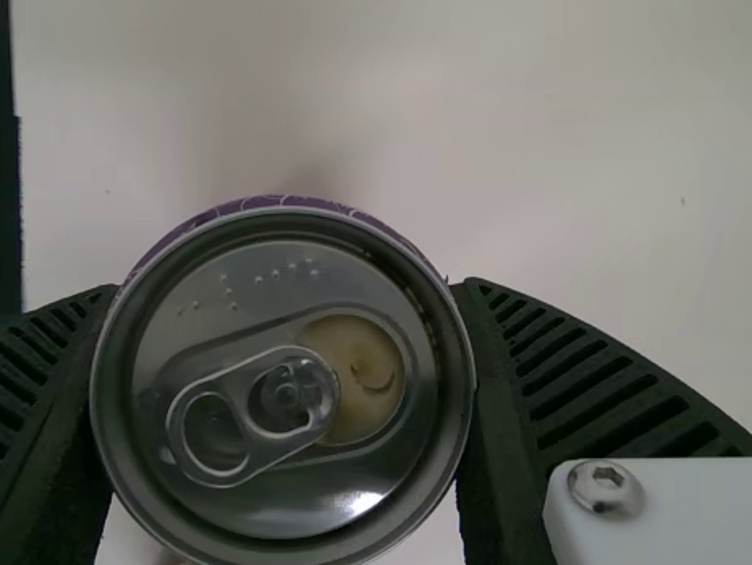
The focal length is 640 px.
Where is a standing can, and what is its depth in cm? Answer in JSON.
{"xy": [272, 509], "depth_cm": 9.0}
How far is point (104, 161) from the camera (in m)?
0.233
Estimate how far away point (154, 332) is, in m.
0.092
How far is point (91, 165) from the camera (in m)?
0.232
